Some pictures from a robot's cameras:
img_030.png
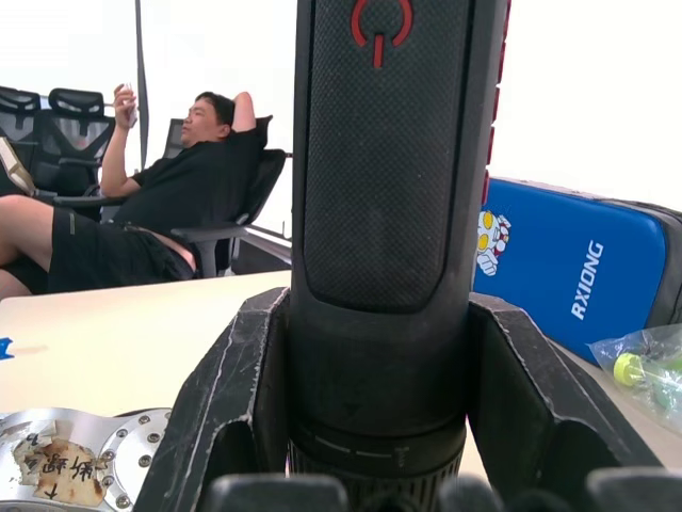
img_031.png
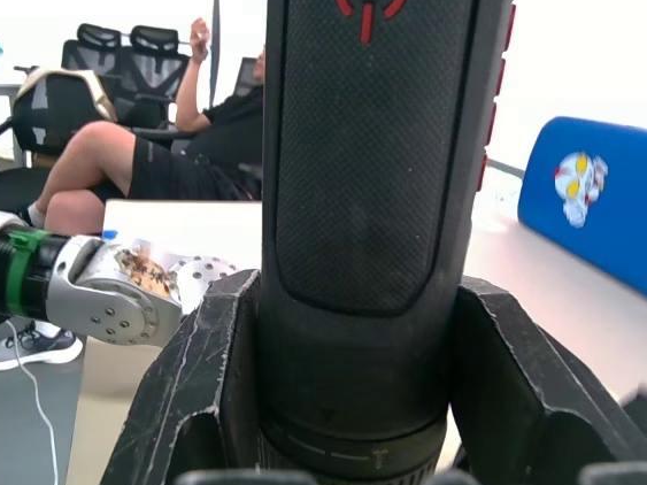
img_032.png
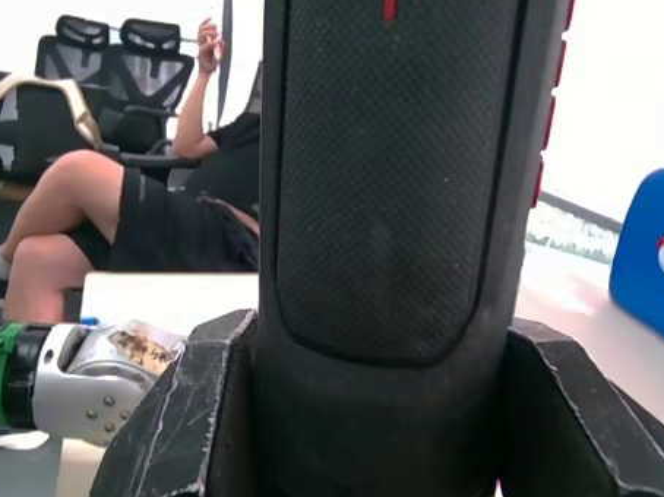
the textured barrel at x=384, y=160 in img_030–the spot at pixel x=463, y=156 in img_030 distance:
0.5 inches
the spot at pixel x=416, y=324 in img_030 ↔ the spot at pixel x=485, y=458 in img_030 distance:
1.2 inches
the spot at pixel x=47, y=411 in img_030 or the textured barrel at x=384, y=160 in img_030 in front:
The textured barrel at x=384, y=160 in img_030
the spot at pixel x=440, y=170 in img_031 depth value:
2.4 inches
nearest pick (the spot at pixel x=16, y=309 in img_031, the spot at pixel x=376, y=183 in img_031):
The spot at pixel x=376, y=183 in img_031
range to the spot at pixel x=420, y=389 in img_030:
2.8 inches
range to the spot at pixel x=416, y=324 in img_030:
2.7 inches
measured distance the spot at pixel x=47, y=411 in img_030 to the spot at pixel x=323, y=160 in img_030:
8.1 inches
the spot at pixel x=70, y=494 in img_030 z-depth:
6.7 inches
